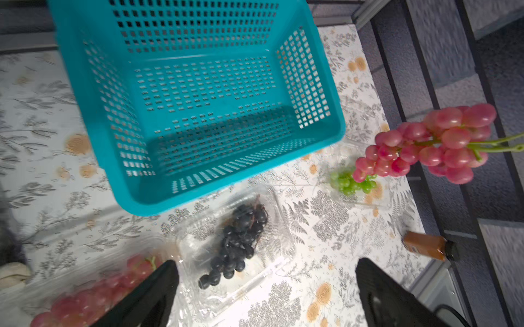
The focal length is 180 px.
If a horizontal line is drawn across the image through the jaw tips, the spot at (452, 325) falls below it.
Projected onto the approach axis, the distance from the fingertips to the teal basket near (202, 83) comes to 30.5 centimeters.
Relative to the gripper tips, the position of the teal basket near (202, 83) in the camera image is higher.
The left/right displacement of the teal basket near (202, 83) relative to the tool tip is 11.4 centimeters left.
